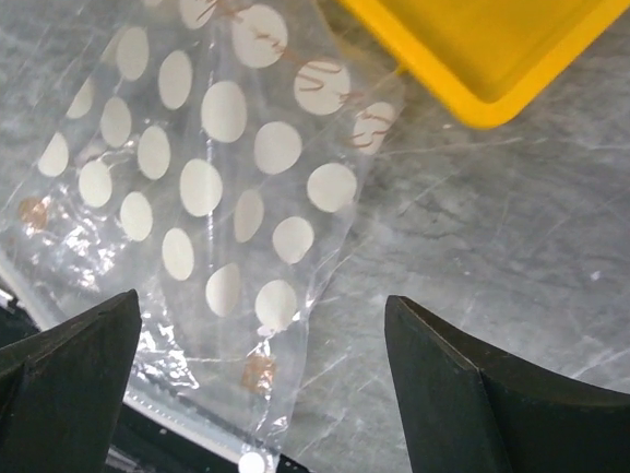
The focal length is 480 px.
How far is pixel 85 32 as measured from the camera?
12.65 inches

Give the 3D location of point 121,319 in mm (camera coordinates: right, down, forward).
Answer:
(-54, 23, 128)

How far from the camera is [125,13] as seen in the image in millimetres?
319

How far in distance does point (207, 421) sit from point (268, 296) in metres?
0.094

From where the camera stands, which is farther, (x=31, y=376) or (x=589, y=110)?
(x=589, y=110)

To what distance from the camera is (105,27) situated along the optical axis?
1.051 feet

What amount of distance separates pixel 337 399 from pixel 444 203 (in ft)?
0.496

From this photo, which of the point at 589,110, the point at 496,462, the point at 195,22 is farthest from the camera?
the point at 589,110

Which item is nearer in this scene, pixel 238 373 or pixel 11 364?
pixel 11 364

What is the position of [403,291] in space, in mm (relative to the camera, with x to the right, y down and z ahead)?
(58, 37, 322)

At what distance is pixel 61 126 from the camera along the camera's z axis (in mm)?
300

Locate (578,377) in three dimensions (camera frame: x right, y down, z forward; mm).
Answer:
(171, 92, 319)

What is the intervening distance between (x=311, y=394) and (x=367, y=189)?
0.147 metres

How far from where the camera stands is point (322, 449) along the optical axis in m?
0.332

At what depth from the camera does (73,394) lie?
0.097 m

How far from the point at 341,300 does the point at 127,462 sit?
0.200 m

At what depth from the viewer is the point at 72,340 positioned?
98 millimetres

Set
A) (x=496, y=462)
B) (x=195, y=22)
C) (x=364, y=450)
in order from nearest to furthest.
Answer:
(x=496, y=462) → (x=195, y=22) → (x=364, y=450)

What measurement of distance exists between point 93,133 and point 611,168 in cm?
32.7

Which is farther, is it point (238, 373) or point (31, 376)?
point (238, 373)

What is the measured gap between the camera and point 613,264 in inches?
12.34

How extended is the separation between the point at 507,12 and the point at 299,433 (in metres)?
0.309

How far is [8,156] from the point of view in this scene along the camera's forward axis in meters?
0.330
